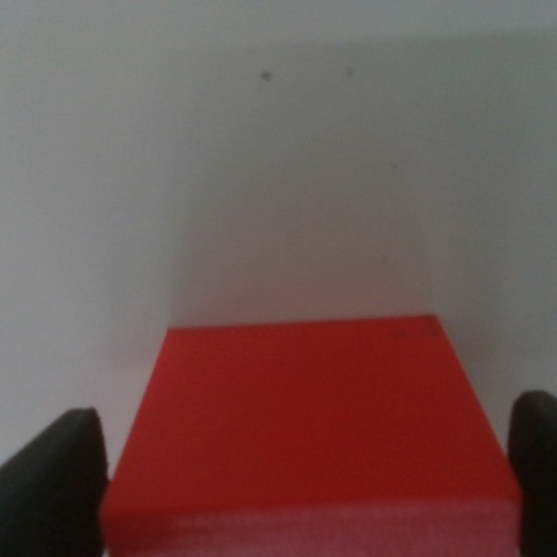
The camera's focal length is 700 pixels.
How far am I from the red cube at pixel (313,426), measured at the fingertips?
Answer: 1.2 cm.
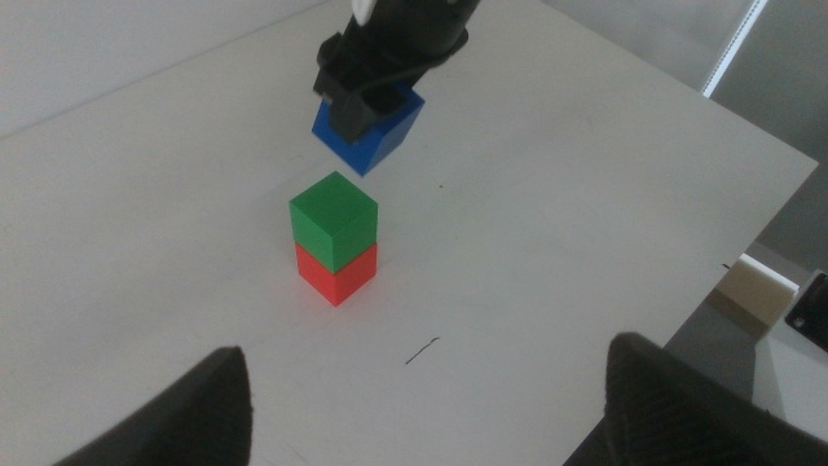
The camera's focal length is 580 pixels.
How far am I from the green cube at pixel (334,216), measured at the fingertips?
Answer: 34.4 cm.
